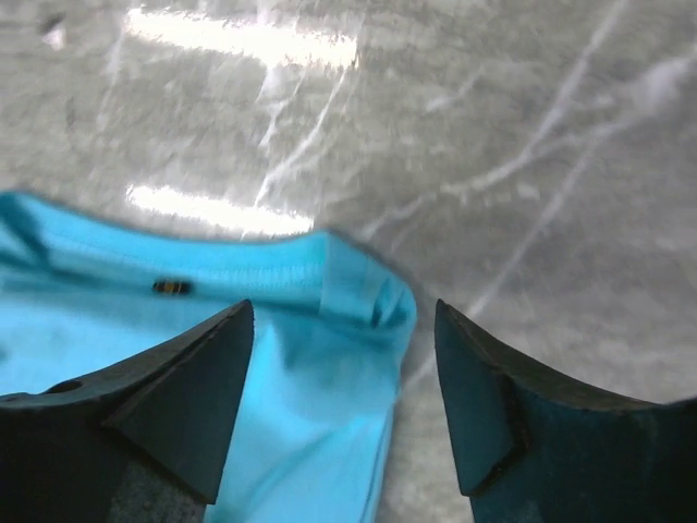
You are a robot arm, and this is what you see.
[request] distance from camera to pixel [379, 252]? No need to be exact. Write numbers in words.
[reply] Nineteen centimetres
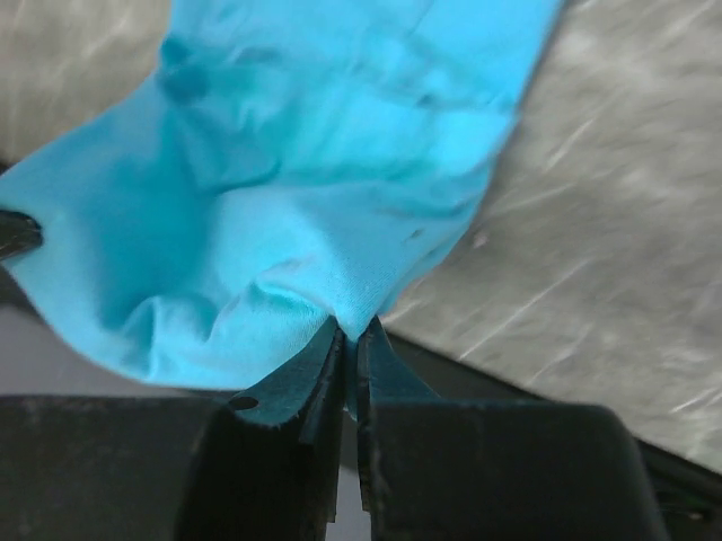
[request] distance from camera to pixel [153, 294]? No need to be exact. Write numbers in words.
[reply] Seventeen centimetres
